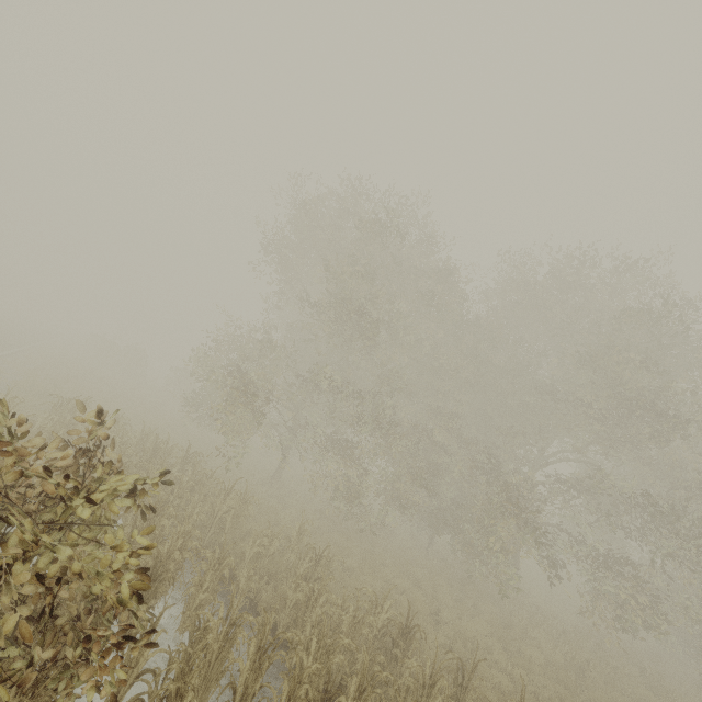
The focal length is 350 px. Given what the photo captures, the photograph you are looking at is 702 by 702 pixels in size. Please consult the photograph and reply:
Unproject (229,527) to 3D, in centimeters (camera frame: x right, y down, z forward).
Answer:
(-362, 525, 1048)

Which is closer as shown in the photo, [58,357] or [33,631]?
[33,631]

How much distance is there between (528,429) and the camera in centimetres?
1766

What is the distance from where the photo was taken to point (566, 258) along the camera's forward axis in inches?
733

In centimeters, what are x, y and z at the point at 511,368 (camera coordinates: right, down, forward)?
(793, 84, 1733)

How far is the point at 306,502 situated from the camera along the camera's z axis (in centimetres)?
1800

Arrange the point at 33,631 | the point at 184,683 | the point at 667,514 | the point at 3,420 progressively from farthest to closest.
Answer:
the point at 667,514 > the point at 184,683 > the point at 33,631 > the point at 3,420

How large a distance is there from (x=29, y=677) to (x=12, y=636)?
0.64 meters

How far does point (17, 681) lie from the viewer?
350 cm

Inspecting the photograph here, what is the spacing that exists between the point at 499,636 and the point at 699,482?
9.42m

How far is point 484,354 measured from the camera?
62.5 ft

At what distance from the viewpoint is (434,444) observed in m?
16.3

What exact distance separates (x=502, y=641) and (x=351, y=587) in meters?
6.21

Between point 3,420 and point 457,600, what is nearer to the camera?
point 3,420

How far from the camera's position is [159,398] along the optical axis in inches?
1208

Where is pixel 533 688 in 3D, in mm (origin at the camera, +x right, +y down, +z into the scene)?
(4915, 9076, 9445)

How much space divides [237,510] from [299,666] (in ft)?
16.9

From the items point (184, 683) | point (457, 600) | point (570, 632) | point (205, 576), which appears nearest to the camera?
point (184, 683)

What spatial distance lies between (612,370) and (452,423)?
6.77m

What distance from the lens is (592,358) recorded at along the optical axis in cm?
1454

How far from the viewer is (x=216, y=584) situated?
7426 millimetres
